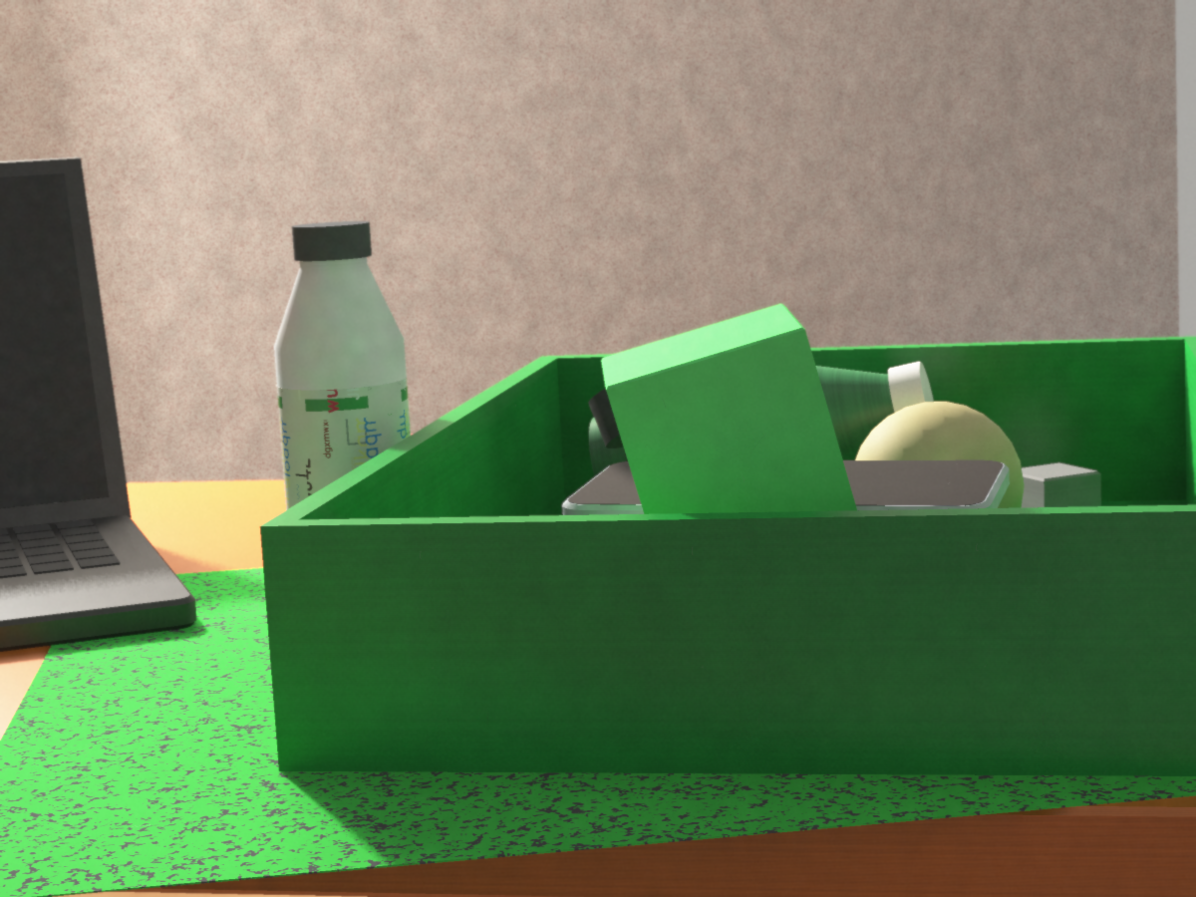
The camera is separated from the cube @ (729, 420) by 26 in.
A straight line from the spot at (358, 790) to the cube @ (729, 420) would be 6 in long.
The range from the camera to the spot at (358, 790) is 26 in.
The image puts the spot at (42, 514) at a depth of 41 in.
The spot at (678, 156) and the spot at (809, 727) differ in depth, and the closer of them is the spot at (809, 727).
The distance between the lens and the spot at (771, 572) is 25 in.
The spot at (418, 383) has a depth from the camera of 178 in.
The distance from the camera to the spot at (827, 364) is 40 in.
